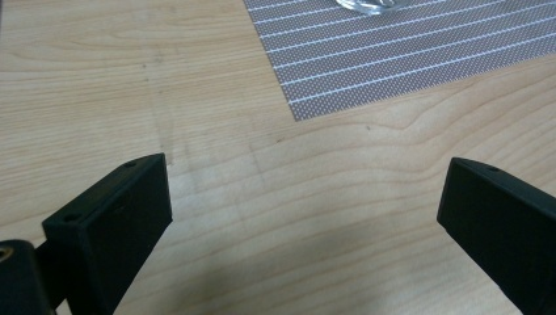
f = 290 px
What's the z-distance of pixel (434, 211) from the camera, in cm?
Roughly 13.3 cm.
Between pixel (193, 273) and pixel (460, 193), which is further from where the shot was taken?
Pixel (193, 273).
Would you say pixel (261, 129) lies more than 26 cm from where the camera is? (Y/N)
N.
I need to know which of pixel (401, 158) and pixel (26, 40) is farther from the camera.
Pixel (26, 40).
how far is it pixel (434, 211) to pixel (26, 40)
Report lengths in cm.
Roughly 24.2 cm.
How far is pixel (298, 183) from me, looking through this camera, in cm?
Roughly 13.6 cm.
Straight-line distance, pixel (460, 193) to pixel (193, 273), in cm?
Roughly 10.3 cm.
Give the 3D distance separating pixel (401, 158) and pixel (261, 129). Report lengths in cm.
Roughly 7.3 cm.
